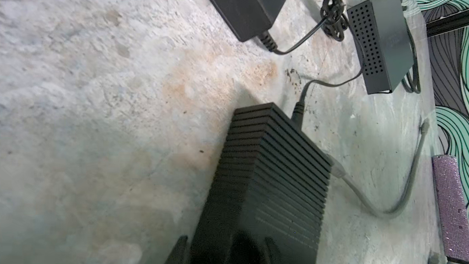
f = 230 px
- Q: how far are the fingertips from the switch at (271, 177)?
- approximately 37 mm
